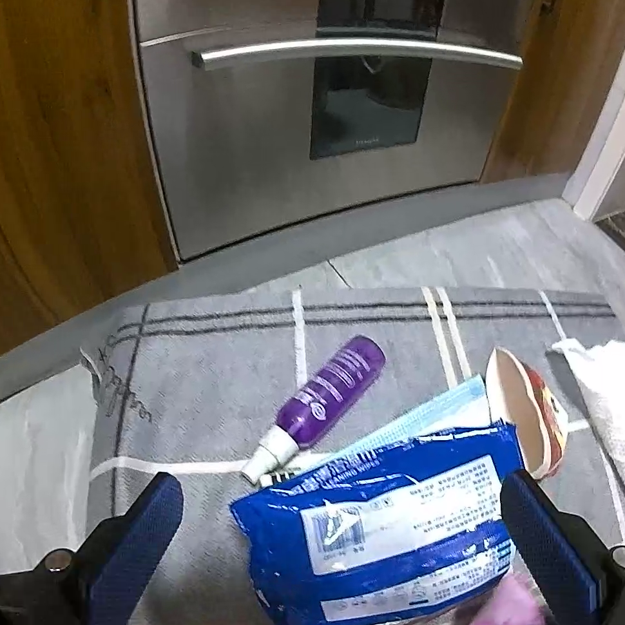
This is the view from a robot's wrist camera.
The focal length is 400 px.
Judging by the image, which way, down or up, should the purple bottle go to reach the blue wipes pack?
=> Down.
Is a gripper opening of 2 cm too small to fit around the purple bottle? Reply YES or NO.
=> YES.
